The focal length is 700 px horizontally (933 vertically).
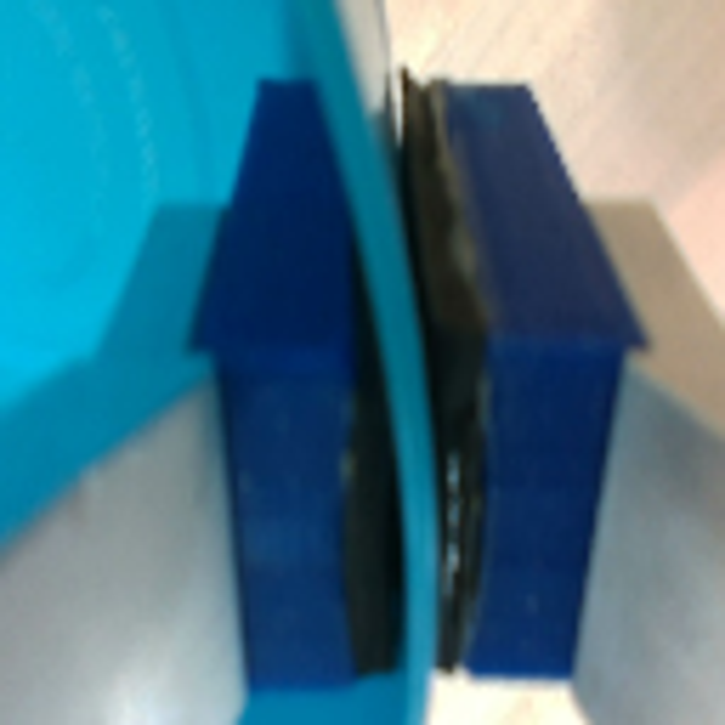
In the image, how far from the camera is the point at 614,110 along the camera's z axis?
0.18 meters

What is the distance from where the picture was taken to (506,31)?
0.17 m

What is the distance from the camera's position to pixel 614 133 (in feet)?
0.61

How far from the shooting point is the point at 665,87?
181 millimetres

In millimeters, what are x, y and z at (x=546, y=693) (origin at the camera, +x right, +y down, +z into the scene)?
(68, 93, 263)

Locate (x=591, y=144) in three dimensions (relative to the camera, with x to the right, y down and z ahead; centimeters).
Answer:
(6.0, -4.3, 18.5)

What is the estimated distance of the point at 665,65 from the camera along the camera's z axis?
0.18 metres

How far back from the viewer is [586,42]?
0.17 m

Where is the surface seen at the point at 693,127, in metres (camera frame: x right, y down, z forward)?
(0.087, -0.046, 0.186)

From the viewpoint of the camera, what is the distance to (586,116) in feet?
0.60

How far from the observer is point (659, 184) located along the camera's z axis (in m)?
0.19

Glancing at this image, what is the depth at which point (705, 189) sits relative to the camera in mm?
194
